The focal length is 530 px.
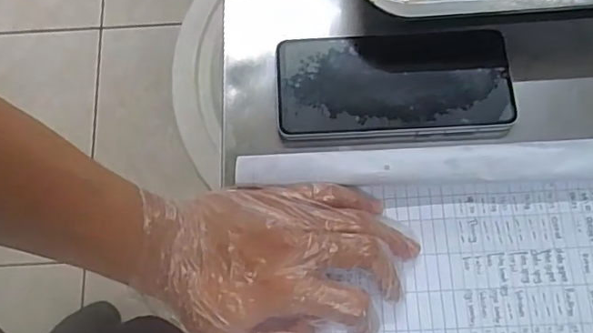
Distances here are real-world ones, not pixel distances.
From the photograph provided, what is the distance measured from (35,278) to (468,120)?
1.130 m

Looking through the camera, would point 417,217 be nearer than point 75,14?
Yes

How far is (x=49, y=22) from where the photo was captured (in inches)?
57.07

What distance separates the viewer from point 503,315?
332mm

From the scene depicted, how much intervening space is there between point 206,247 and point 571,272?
231 millimetres

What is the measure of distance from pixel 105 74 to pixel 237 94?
36.77 inches

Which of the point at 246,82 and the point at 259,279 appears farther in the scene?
the point at 246,82

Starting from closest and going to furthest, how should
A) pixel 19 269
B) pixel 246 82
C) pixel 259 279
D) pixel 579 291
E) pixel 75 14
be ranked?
pixel 259 279
pixel 579 291
pixel 246 82
pixel 19 269
pixel 75 14

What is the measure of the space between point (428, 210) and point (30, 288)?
43.45 inches

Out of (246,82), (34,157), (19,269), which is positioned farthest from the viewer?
(19,269)

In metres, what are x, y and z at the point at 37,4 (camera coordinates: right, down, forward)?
(-0.734, -0.460, 1.493)

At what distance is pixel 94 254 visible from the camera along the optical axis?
28.8 centimetres

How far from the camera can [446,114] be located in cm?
36.9

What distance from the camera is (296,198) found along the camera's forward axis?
324mm

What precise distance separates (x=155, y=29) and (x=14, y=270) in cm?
68.2

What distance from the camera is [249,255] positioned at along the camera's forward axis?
305 millimetres

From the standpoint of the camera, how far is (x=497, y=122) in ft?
1.201

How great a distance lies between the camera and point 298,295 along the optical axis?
29.2cm

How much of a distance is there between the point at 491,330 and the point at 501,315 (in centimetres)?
1.2

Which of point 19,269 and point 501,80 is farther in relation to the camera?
point 19,269

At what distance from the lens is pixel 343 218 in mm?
316

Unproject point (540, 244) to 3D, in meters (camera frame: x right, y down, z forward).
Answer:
(0.159, 0.051, 0.344)

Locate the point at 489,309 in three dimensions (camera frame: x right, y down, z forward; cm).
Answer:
(12.2, 9.0, 33.3)
